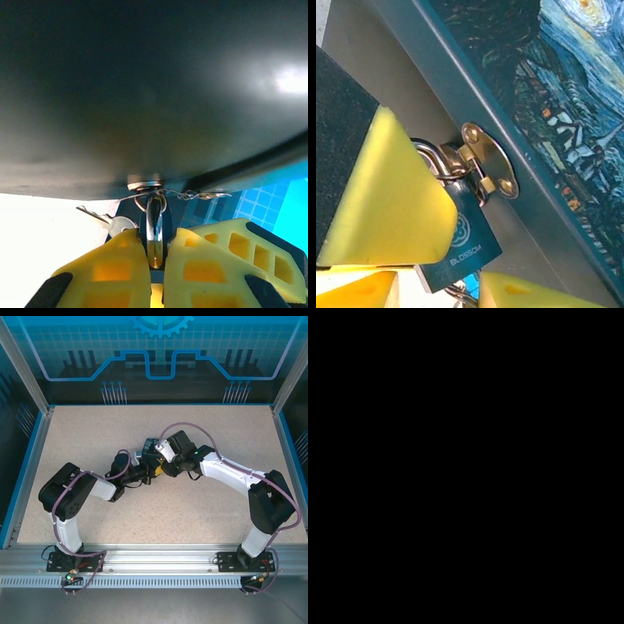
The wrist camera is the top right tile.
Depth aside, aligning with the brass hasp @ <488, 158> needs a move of 13mm right and 28mm up.
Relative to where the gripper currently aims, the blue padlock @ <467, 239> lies 8mm right and 9mm up.
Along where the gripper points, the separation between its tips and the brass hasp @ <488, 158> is 19mm.
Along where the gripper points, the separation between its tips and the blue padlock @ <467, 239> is 9mm.
